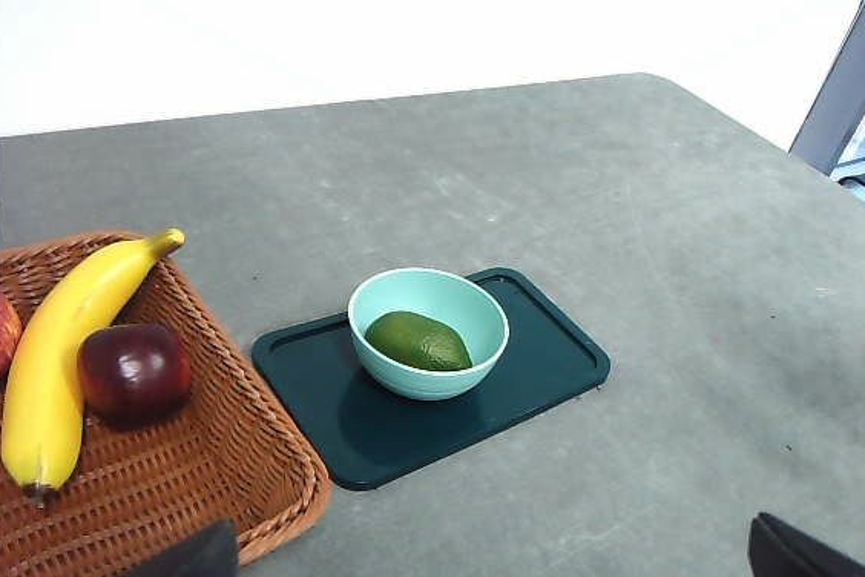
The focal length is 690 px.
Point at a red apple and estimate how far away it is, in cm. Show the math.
Position in the image: (135, 367)
Opposite edges: (129, 324), (140, 425)
Size in the image = sqrt((140 - 129)^2 + (425 - 324)^2) = 102 px
True size: about 6.3 cm
Distance from the camera = focal length * true size / size in the image = 690 * 6.3 / 102 = 42.6 cm
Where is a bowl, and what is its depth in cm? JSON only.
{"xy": [431, 292], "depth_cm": 56.4}
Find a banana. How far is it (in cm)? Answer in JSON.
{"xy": [43, 395], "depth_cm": 41.1}
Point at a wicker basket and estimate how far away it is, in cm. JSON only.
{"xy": [230, 456], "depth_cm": 44.2}
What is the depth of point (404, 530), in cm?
45.3
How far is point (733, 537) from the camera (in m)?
0.504
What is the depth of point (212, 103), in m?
0.775
